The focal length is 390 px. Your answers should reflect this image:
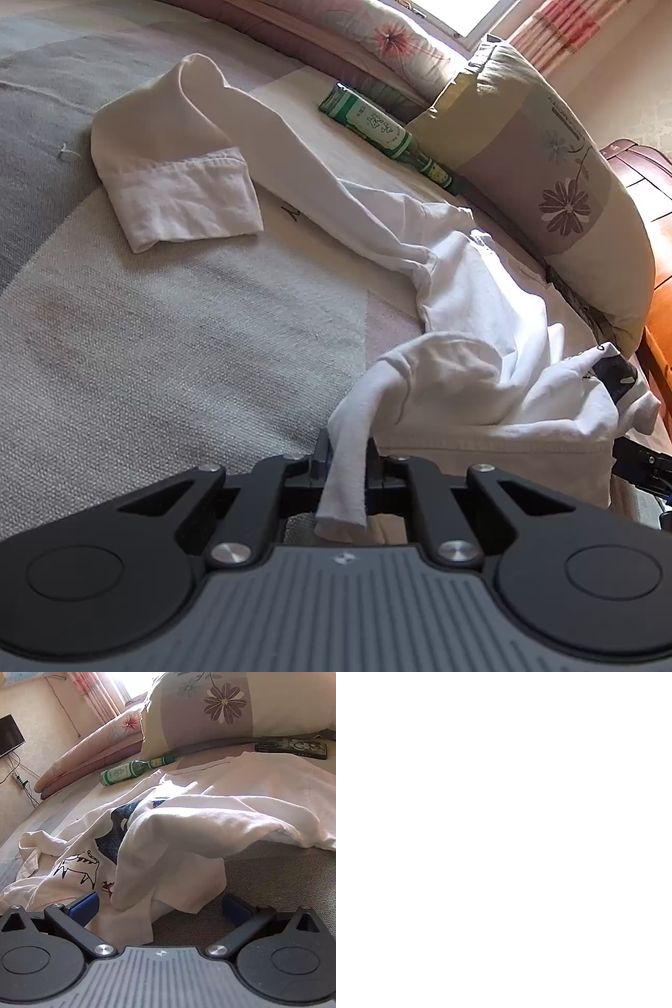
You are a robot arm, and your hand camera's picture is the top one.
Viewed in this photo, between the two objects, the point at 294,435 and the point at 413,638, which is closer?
the point at 413,638

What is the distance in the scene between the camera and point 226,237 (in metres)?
0.203

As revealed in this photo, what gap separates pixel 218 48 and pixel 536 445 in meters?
0.625

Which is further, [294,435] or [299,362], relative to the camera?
[299,362]

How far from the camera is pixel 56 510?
8.8 cm

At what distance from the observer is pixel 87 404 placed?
11.4 centimetres

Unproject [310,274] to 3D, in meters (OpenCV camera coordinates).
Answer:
(-0.015, -0.036, 0.229)

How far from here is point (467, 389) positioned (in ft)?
0.492

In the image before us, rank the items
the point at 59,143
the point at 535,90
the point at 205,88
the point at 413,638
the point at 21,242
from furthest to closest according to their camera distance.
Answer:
1. the point at 535,90
2. the point at 205,88
3. the point at 59,143
4. the point at 21,242
5. the point at 413,638

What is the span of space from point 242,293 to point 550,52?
8.661 ft

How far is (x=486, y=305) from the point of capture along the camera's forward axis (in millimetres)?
338

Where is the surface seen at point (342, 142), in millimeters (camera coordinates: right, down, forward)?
(7, -230, 420)

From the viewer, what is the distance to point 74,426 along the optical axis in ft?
0.351

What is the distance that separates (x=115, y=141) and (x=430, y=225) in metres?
0.302

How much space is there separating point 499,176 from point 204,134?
1.629ft

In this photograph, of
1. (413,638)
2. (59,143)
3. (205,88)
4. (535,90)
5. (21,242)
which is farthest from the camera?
(535,90)

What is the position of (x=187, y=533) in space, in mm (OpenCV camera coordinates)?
(-29, 38, 64)

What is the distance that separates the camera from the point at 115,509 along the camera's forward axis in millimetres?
65

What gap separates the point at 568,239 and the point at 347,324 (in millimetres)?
557

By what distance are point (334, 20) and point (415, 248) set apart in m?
0.610

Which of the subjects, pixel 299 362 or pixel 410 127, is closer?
pixel 299 362

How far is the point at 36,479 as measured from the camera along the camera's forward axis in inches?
3.51

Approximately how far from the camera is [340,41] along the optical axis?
1.989 feet
